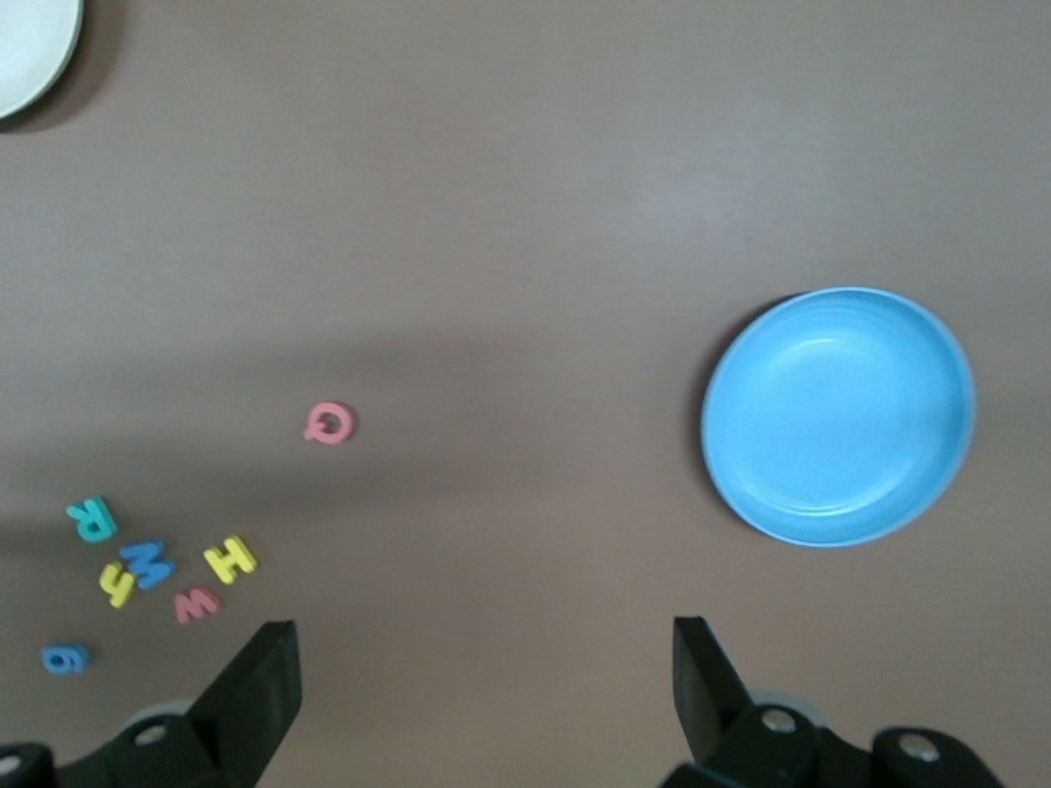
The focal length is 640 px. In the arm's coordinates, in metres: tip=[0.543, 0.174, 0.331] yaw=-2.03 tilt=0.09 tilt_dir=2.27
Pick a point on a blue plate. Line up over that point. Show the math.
Blue plate: at (838, 419)
Spot straight below the gripper: (525, 391)
Gap right in the image ≈ 0.239 m
Gap up in the image ≈ -0.023 m
Image right, in the arm's axes = (cos(yaw), sin(yaw)) = (cos(-2.03), sin(-2.03)) = (-0.443, -0.896)
Image up, in the arm's axes = (-sin(yaw), cos(yaw)) = (0.896, -0.443)
Move = gap right × image right + gap up × image up = 0.239 × (-0.443, -0.896) + (-0.023) × (0.896, -0.443) = (-0.126, -0.204) m
Target = tip + move = (0.543, 0.174) + (-0.126, -0.204) = (0.417, -0.030) m
Length of the move = √((-0.126)² + (-0.204)²) = 0.240 m
Lined up before moving (within 0.02 m)? 0.240 ≥ 0.02, so no
